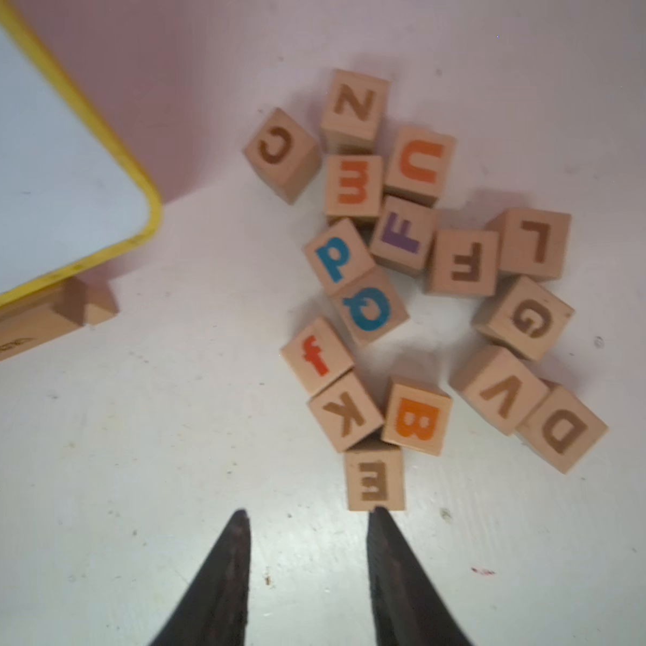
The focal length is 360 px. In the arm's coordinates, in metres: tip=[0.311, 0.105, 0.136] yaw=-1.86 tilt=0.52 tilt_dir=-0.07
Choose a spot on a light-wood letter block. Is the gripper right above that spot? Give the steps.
Light-wood letter block: pixel (342, 407)
Spot straight below the gripper: (340, 432)
Gap right in the image ≈ 0.001 m
Gap up in the image ≈ 0.013 m
Image right, in the arm's axes = (cos(yaw), sin(yaw)) = (cos(-1.86), sin(-1.86)) = (-0.285, -0.958)
Image up, in the arm's axes = (-sin(yaw), cos(yaw)) = (0.958, -0.285)
Move = gap right * image right + gap up * image up = 0.001 * (-0.285, -0.958) + 0.013 * (0.958, -0.285) = (0.012, -0.005) m
New position = tip + move = (0.311, 0.105) + (0.012, -0.005) = (0.323, 0.100) m
Length of the move = sqrt(0.012^2 + (-0.005)^2) = 0.013 m
Lined up (within 0.02 m)? 0.013 < 0.02, so yes
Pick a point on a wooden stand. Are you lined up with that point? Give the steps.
Wooden stand: pixel (41, 317)
Spot straight below the gripper: (340, 432)
Gap right in the image ≈ -0.148 m
Gap up in the image ≈ 0.056 m
Image right, in the arm's axes = (cos(yaw), sin(yaw)) = (cos(-1.86), sin(-1.86)) = (-0.285, -0.958)
Image up, in the arm's axes = (-sin(yaw), cos(yaw)) = (0.958, -0.285)
Move = gap right * image right + gap up * image up = -0.148 * (-0.285, -0.958) + 0.056 * (0.958, -0.285) = (0.096, 0.126) m
New position = tip + move = (0.311, 0.105) + (0.096, 0.126) = (0.407, 0.231) m
Length of the move = sqrt(0.096^2 + 0.126^2) = 0.158 m
Lined up (within 0.02 m)? 0.158 >= 0.02, so no
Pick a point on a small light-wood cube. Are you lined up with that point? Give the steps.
Small light-wood cube: pixel (281, 151)
Spot straight below the gripper: (340, 432)
Gap right in the image ≈ -0.032 m
Gap up in the image ≈ 0.142 m
Image right, in the arm's axes = (cos(yaw), sin(yaw)) = (cos(-1.86), sin(-1.86)) = (-0.285, -0.958)
Image up, in the arm's axes = (-sin(yaw), cos(yaw)) = (0.958, -0.285)
Move = gap right * image right + gap up * image up = -0.032 * (-0.285, -0.958) + 0.142 * (0.958, -0.285) = (0.145, -0.010) m
New position = tip + move = (0.311, 0.105) + (0.145, -0.010) = (0.456, 0.095) m
Length of the move = sqrt(0.145^2 + (-0.010)^2) = 0.145 m
Lined up (within 0.02 m)? 0.145 >= 0.02, so no
